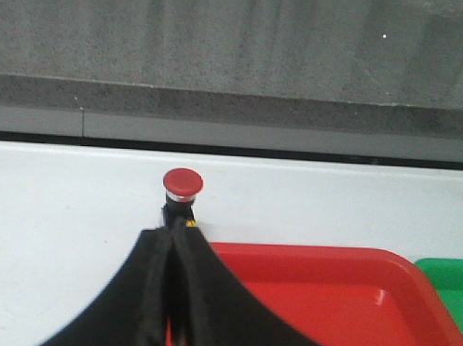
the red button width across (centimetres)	3.7
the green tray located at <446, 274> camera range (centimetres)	44.9
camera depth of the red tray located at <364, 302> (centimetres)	43.6
